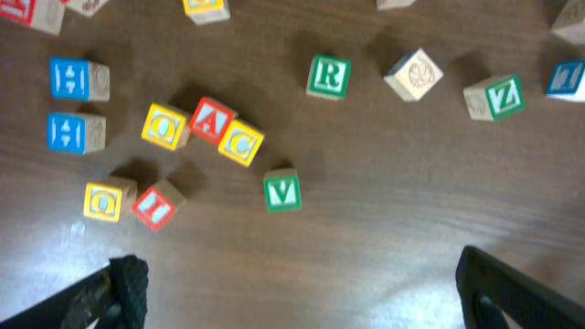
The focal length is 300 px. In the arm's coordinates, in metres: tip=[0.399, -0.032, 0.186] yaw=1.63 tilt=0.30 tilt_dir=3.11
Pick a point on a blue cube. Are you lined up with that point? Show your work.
Blue cube: at (565, 90)
Where the gripper would land: (286, 171)
Gap right in the picture: about 0.248 m
Gap up in the picture: about 0.075 m
Picture right, in the arm's axes = (cos(yaw), sin(yaw)) = (cos(1.63), sin(1.63)) = (-0.059, 0.998)
Picture up, in the arm's axes = (-sin(yaw), cos(yaw)) = (-0.998, -0.059)
Move = gap right * picture right + gap up * picture up = 0.248 * (-0.059, 0.998) + 0.075 * (-0.998, -0.059) = (-0.089, 0.243) m
New position = tip + move = (0.399, -0.032) + (-0.089, 0.243) = (0.310, 0.211) m
Distance to move = sqrt((-0.089)^2 + 0.243^2) = 0.259 m
Lined up (within 0.02 m)? 0.259 >= 0.02, so no
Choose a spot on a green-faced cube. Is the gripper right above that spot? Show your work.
Green-faced cube: at (330, 72)
Where the gripper would land: (286, 171)
Gap right in the picture: about 0.035 m
Gap up in the picture: about 0.085 m
Picture right, in the arm's axes = (cos(yaw), sin(yaw)) = (cos(1.63), sin(1.63)) = (-0.059, 0.998)
Picture up, in the arm's axes = (-sin(yaw), cos(yaw)) = (-0.998, -0.059)
Move = gap right * picture right + gap up * picture up = 0.035 * (-0.059, 0.998) + 0.085 * (-0.998, -0.059) = (-0.087, 0.030) m
New position = tip + move = (0.399, -0.032) + (-0.087, 0.030) = (0.312, -0.002) m
Distance to move = sqrt((-0.087)^2 + 0.030^2) = 0.092 m
Lined up (within 0.02 m)? 0.092 >= 0.02, so no
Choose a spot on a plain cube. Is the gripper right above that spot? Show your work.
Plain cube: at (79, 77)
Where the gripper would land: (286, 171)
Gap right in the picture: about -0.167 m
Gap up in the picture: about 0.078 m
Picture right, in the arm's axes = (cos(yaw), sin(yaw)) = (cos(1.63), sin(1.63)) = (-0.059, 0.998)
Picture up, in the arm's axes = (-sin(yaw), cos(yaw)) = (-0.998, -0.059)
Move = gap right * picture right + gap up * picture up = -0.167 * (-0.059, 0.998) + 0.078 * (-0.998, -0.059) = (-0.068, -0.171) m
New position = tip + move = (0.399, -0.032) + (-0.068, -0.171) = (0.331, -0.203) m
Distance to move = sqrt((-0.068)^2 + (-0.171)^2) = 0.184 m
Lined up (within 0.02 m)? 0.184 >= 0.02, so no
